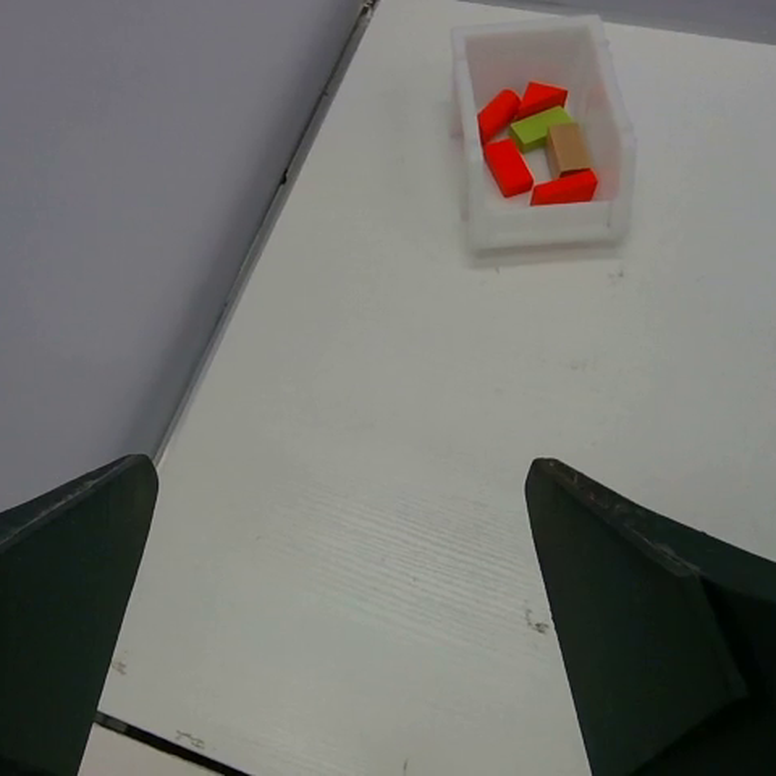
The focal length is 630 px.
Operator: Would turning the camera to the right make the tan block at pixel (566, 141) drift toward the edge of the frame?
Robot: no
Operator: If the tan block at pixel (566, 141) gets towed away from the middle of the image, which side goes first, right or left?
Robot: right
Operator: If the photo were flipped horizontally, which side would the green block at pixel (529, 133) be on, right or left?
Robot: left
